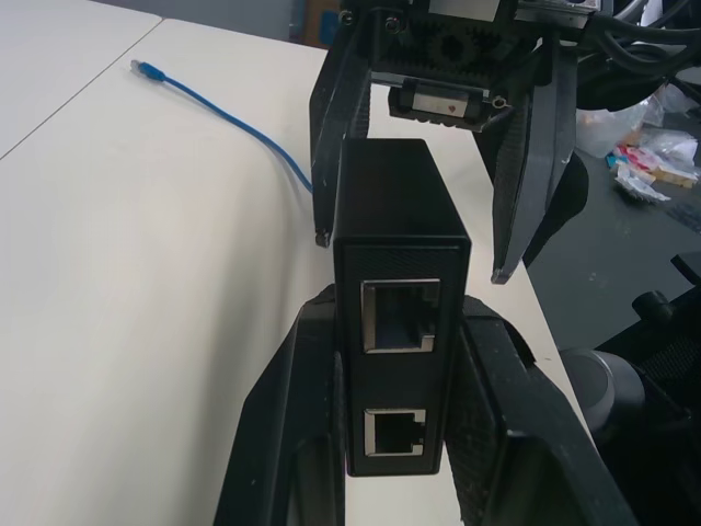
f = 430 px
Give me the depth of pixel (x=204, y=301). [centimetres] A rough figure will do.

24 cm

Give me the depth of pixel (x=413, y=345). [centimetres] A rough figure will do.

7 cm

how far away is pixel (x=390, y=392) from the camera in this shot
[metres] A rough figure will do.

0.08 m

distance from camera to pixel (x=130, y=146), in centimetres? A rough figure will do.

33 cm

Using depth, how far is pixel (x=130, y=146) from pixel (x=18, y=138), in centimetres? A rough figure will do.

8 cm

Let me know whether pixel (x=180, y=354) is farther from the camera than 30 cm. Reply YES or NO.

NO

